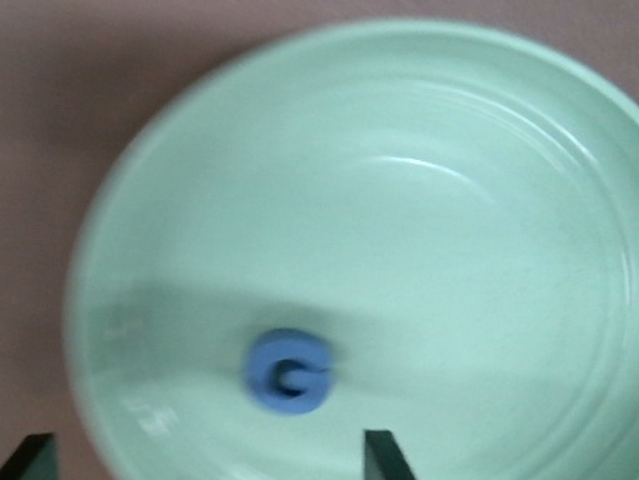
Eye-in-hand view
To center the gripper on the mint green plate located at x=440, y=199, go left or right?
Right
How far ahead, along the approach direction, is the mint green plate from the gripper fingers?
Around 3.0 cm
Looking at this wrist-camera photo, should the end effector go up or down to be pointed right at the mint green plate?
Up
